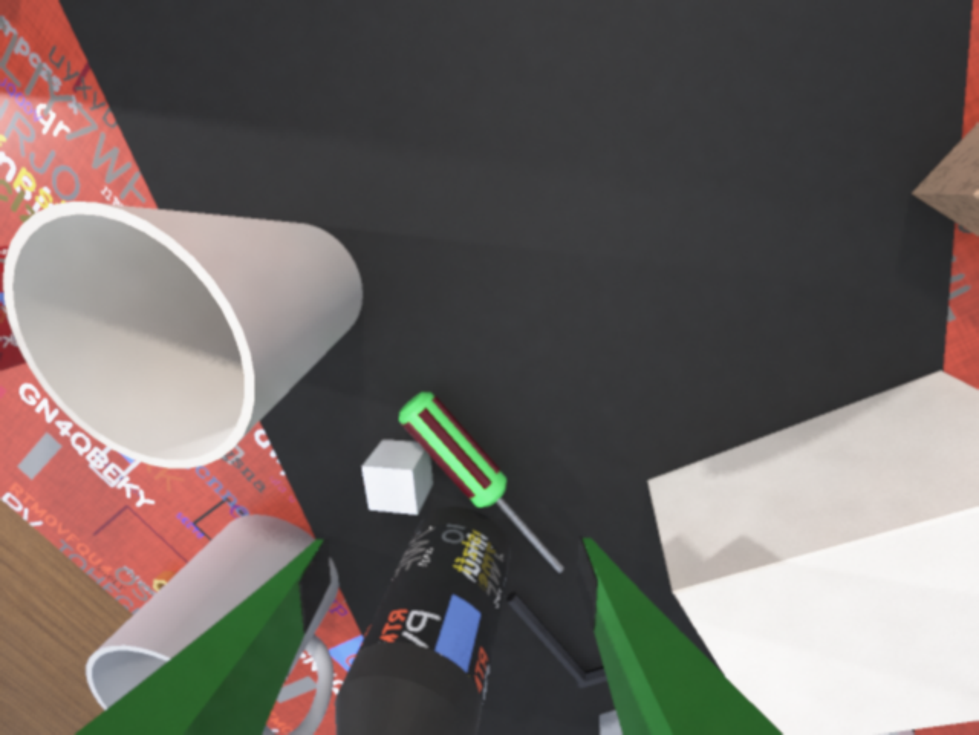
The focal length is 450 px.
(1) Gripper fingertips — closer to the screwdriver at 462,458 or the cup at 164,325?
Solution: The screwdriver
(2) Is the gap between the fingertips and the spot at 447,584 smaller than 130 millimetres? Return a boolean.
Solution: True
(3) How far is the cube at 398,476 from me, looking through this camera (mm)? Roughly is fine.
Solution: 224 millimetres
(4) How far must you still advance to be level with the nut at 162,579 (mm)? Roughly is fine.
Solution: 153 millimetres
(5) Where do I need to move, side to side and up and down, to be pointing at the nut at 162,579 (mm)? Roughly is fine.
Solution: 225 millimetres to the left, 122 millimetres down
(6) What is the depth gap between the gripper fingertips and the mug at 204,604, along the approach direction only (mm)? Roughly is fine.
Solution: 65 millimetres
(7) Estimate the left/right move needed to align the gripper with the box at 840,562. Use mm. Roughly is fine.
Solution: 128 millimetres to the right
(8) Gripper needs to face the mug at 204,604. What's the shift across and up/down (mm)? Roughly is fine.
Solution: 135 millimetres to the left, 71 millimetres down
